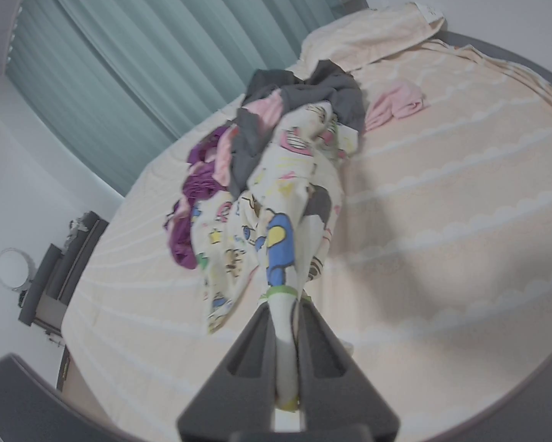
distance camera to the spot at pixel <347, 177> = 0.261 metres
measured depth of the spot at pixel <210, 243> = 0.296 metres
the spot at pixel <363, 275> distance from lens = 0.181 metres
